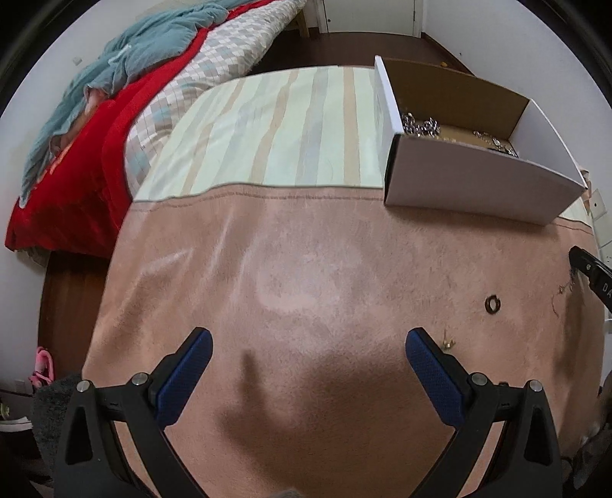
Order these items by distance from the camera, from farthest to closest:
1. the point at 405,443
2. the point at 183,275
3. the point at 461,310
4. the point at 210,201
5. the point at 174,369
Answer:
1. the point at 210,201
2. the point at 183,275
3. the point at 461,310
4. the point at 405,443
5. the point at 174,369

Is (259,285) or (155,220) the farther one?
(155,220)

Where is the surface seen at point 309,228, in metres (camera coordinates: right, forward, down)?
(0.001, 0.163, -0.022)

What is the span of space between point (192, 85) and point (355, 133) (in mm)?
315

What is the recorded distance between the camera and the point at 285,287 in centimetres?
15.1

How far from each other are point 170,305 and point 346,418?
5.84 inches

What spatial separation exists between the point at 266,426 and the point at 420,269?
14.3 centimetres

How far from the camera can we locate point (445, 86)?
0.469 ft

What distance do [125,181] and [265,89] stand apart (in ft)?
0.742

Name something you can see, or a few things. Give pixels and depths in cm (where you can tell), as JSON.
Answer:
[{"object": "small earring", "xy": [447, 343], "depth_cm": 12.3}, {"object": "striped cloth", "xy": [275, 126], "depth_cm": 20.8}, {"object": "dark ring", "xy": [492, 305]}, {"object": "pink cloth", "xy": [306, 268], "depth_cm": 15.4}]

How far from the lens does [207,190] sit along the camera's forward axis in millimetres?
190

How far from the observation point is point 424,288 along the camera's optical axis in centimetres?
13.8

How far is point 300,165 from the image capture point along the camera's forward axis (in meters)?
0.185

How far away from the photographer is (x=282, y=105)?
8.72 inches

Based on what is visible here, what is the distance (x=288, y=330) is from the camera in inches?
5.56

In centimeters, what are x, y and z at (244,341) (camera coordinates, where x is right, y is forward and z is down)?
(-4.1, 14.2, 5.2)

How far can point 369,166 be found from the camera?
0.176 metres

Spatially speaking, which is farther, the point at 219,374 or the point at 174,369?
the point at 219,374
